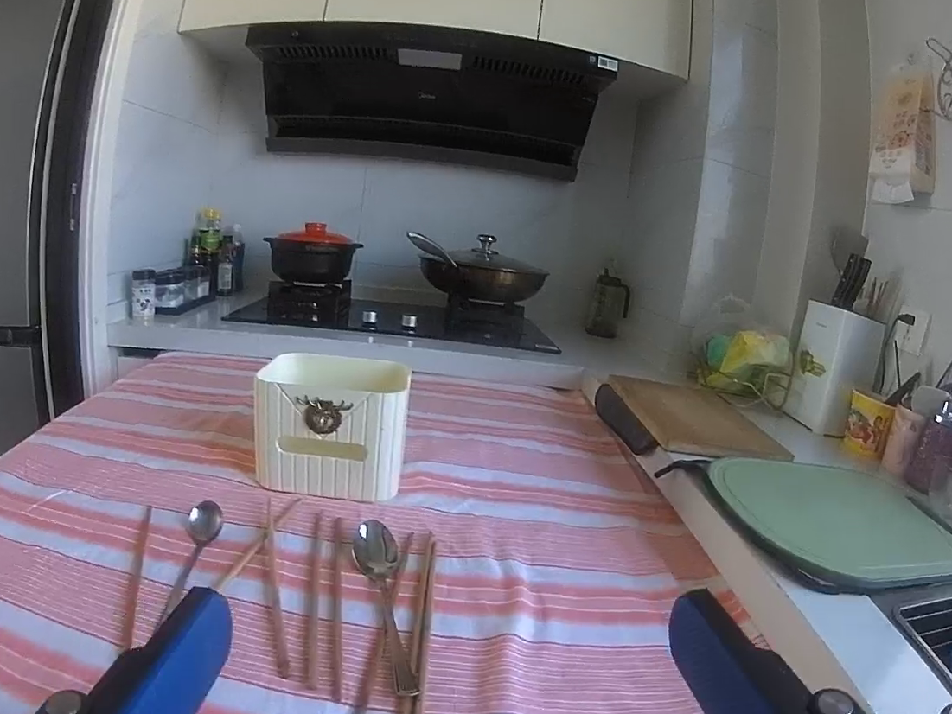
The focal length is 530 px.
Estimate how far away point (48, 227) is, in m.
0.81
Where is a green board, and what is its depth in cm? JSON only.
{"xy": [848, 527], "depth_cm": 46.2}
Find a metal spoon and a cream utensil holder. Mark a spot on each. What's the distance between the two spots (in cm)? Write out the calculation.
Metal spoon: pixel (373, 546), depth ≈ 46.3 cm
Cream utensil holder: pixel (329, 417), depth ≈ 52.7 cm
Gap in the image plane ≈ 12.8 cm
Depth gap = 52.7 - 46.3 = 6.4 cm
Straight-line distance = √(gap in the image plane² + depth gap²) = √(12.8² + 6.4²) = 14.3 cm
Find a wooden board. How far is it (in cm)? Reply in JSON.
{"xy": [690, 422], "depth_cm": 72.4}
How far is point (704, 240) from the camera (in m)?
1.02
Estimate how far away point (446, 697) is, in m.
0.33
